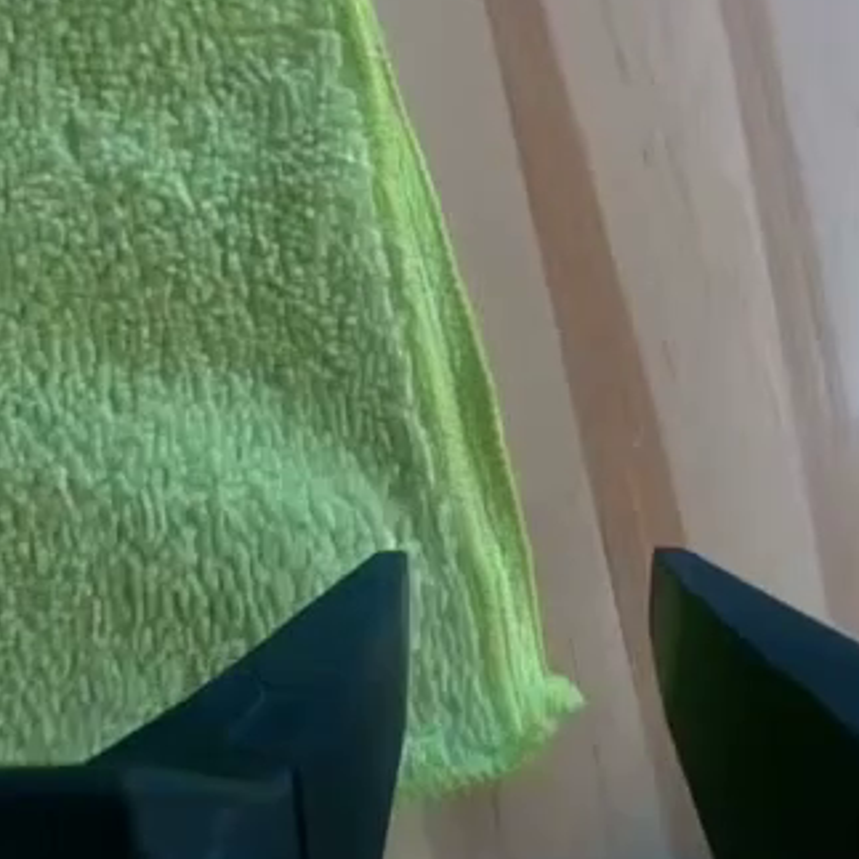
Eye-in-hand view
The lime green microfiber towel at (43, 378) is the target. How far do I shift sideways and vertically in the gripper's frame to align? Left by 6.9 centimeters and up by 2.1 centimeters.
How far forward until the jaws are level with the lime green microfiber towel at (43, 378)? 2.1 centimeters.
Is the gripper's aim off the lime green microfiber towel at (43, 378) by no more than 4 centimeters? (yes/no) No.
